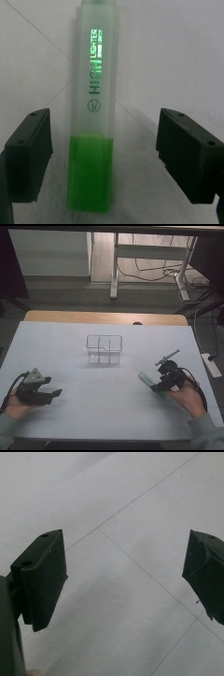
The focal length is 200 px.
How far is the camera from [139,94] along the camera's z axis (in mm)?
125

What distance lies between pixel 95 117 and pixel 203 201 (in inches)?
2.37

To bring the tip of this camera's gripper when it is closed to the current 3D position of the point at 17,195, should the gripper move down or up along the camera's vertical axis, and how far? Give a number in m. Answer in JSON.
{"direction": "down", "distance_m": 0.023}

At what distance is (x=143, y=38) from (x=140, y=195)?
0.094 m

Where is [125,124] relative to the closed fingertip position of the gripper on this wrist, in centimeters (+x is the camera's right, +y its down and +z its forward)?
(1.3, 0.1, 1.1)

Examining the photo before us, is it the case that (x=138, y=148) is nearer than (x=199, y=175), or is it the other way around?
(x=199, y=175)

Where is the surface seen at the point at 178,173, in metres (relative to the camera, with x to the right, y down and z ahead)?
(0.026, 0.025, 0.084)

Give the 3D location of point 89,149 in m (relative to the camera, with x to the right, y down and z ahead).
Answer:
(-0.012, 0.020, 0.107)

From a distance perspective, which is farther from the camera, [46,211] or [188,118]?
[46,211]

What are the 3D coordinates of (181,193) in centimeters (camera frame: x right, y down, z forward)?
(4.0, 4.7, 12.3)

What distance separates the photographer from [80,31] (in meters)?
0.113

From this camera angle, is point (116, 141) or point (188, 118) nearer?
point (188, 118)

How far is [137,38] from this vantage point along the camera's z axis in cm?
12.8

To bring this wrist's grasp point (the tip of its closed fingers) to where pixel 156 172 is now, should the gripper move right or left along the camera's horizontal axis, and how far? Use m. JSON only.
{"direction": "right", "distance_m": 0.031}

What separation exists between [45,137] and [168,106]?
7.6 centimetres

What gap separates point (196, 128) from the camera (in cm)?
8.0

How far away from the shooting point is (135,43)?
12.8 centimetres

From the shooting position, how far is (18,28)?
0.125 m

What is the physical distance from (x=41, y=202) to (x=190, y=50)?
12.8 cm

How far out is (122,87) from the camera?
12.5 cm

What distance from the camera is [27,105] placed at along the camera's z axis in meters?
0.121

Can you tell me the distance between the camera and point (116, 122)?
0.404 ft

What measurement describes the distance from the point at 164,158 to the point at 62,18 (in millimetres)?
103

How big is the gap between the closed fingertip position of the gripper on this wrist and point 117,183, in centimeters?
3.8
